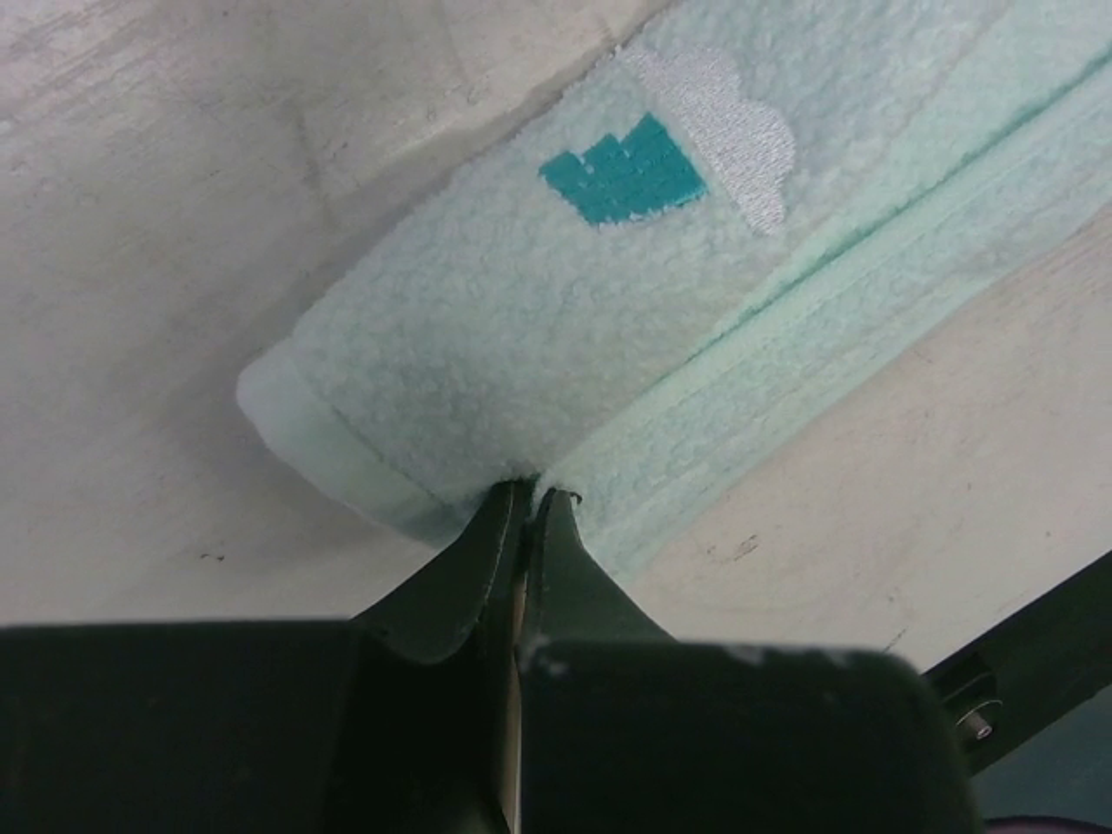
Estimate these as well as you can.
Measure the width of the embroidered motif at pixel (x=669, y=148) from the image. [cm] 1.6 centimetres
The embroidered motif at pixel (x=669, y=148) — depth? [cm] 12.2 centimetres
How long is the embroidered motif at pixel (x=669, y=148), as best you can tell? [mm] 23 millimetres
